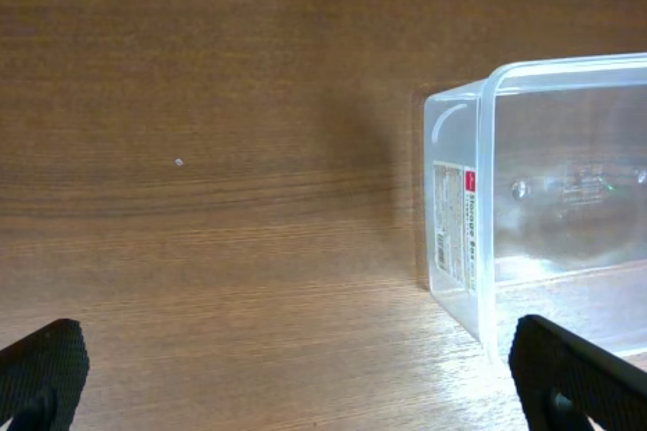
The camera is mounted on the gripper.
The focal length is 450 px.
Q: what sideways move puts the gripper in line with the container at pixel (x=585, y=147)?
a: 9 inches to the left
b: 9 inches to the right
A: b: 9 inches to the right
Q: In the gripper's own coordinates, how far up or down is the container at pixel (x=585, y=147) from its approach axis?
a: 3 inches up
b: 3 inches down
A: b: 3 inches down
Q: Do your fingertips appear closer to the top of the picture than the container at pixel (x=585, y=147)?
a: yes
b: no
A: b: no
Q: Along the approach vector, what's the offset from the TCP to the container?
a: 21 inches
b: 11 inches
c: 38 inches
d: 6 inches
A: b: 11 inches
